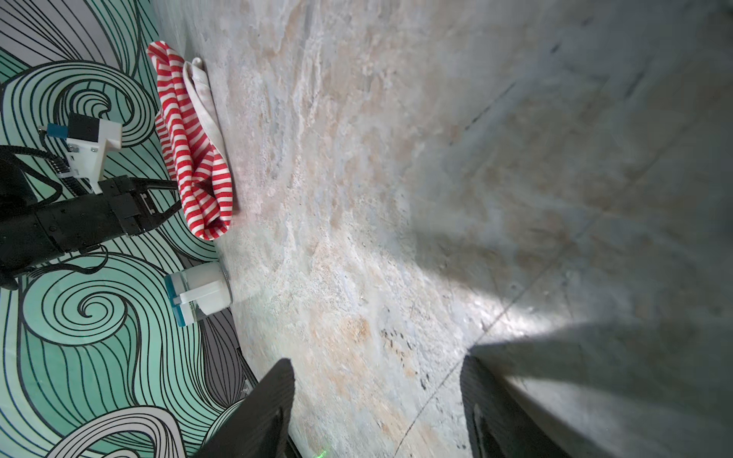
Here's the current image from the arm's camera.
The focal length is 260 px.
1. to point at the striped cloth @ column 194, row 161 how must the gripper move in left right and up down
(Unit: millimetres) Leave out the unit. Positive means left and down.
187, -22
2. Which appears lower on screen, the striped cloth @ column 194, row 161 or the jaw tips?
the jaw tips
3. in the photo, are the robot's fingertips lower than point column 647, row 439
no
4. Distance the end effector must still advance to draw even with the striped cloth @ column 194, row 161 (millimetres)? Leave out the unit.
212
